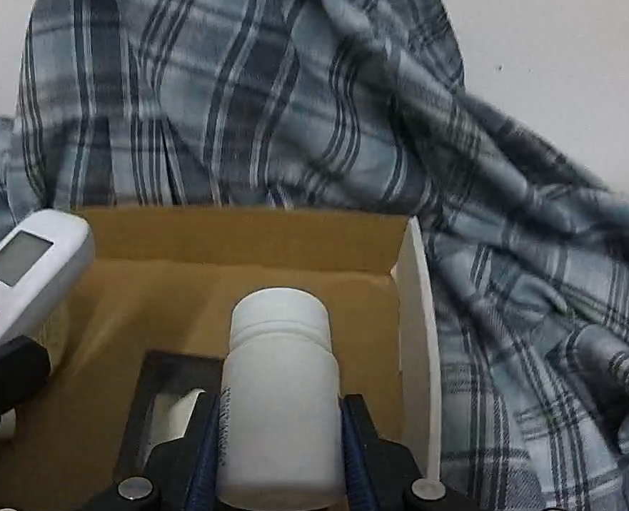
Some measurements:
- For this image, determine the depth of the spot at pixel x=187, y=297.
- approximately 0.236m
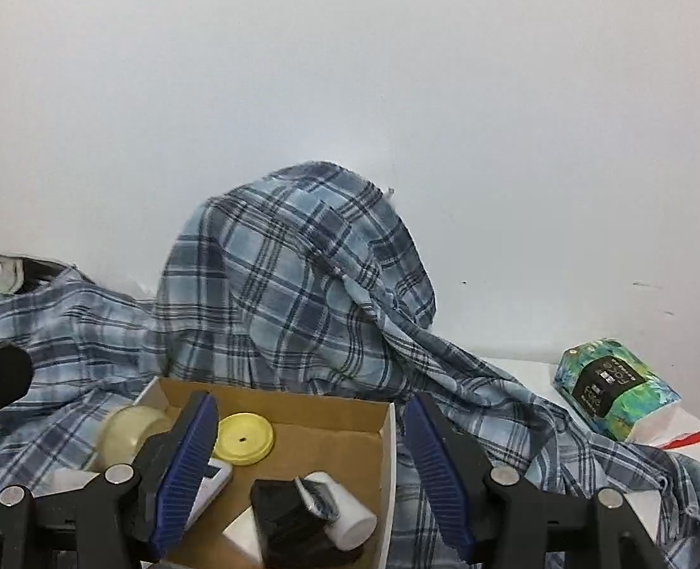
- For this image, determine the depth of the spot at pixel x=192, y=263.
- approximately 0.314m
